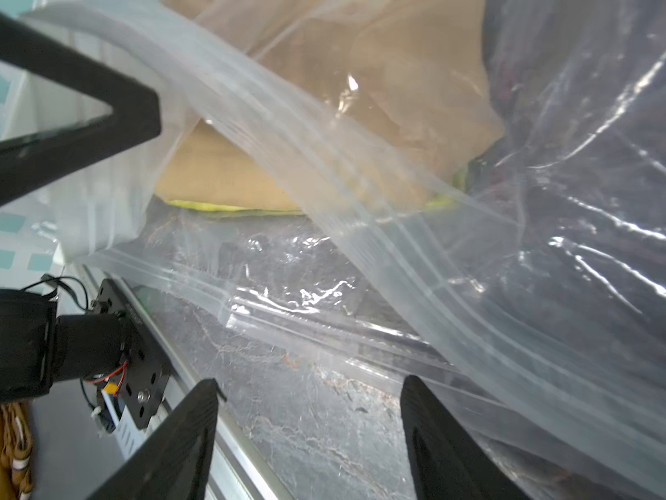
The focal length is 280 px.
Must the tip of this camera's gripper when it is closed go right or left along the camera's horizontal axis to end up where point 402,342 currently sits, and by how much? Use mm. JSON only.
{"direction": "right", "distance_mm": 46}

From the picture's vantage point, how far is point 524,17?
5.92 inches

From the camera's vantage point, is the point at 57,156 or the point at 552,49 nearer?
the point at 57,156

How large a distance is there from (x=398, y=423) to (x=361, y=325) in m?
0.051

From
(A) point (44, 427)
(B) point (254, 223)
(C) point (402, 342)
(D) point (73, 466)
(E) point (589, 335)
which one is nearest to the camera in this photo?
(E) point (589, 335)

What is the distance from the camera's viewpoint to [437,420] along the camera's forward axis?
77 mm

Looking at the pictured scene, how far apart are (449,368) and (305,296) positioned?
0.096 meters

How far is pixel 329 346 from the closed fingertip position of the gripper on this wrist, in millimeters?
88

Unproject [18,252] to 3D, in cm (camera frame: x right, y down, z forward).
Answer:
(-53.4, 0.5, 42.7)

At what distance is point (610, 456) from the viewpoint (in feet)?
0.386

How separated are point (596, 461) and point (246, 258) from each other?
22.1 cm

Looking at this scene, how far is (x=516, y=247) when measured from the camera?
0.461 feet

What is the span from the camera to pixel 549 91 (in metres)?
0.142

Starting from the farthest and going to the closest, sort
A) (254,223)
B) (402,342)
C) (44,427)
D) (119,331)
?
(44,427) → (119,331) → (254,223) → (402,342)

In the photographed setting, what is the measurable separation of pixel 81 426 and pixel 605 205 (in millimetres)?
551

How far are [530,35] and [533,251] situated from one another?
0.338ft

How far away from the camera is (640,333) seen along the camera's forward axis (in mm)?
118

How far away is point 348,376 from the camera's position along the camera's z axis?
0.174m

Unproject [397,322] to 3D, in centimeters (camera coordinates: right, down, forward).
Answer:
(3.6, 3.8, 16.3)

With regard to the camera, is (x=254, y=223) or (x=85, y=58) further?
(x=254, y=223)

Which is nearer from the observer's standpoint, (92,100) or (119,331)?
(92,100)

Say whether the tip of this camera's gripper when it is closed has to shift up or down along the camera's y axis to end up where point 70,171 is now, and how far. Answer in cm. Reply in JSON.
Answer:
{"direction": "up", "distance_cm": 7.3}

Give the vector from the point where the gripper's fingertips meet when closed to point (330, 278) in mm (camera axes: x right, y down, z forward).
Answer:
(6, -30, 93)

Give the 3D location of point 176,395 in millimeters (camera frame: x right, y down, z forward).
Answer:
(-149, 128, 256)

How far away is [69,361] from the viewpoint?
24.2 centimetres

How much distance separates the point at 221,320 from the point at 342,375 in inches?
4.84

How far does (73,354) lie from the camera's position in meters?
0.244
